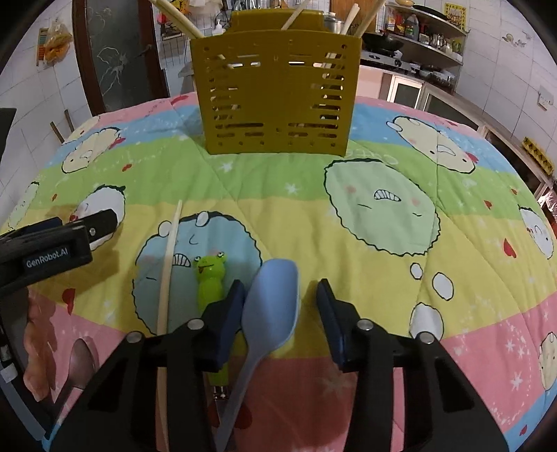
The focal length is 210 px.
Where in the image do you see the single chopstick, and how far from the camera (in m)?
(170, 264), 0.133 m

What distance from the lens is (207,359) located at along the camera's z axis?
2.43 inches

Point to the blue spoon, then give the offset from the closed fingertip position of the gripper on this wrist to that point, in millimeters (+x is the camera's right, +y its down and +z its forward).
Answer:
(272, 306), offset (-5, 4, -23)

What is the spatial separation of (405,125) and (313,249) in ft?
0.916

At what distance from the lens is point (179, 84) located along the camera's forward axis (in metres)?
1.115

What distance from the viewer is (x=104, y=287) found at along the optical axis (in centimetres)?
11.8

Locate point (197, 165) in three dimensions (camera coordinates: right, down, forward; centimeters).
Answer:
(-8.3, -6.4, 20.0)

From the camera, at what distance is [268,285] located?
4.45 inches

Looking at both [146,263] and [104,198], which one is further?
[104,198]

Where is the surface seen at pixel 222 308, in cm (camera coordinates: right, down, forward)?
(-2.5, 3.6, 8.9)

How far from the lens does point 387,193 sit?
6.80 inches

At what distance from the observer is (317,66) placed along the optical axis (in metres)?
0.147

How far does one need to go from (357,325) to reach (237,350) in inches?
2.59

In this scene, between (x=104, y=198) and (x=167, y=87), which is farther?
(x=167, y=87)

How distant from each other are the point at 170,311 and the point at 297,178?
143 millimetres

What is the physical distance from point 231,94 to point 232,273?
0.517ft

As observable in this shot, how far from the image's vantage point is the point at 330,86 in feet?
0.521

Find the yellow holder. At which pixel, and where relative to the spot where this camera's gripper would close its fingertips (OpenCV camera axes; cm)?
[277, 97], offset (-0.3, -15.6, 4.2)

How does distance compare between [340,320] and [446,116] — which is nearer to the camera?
[340,320]

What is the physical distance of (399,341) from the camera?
6.6cm

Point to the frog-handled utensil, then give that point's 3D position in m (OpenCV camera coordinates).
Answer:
(210, 278), at (-0.041, 0.030, 0.120)
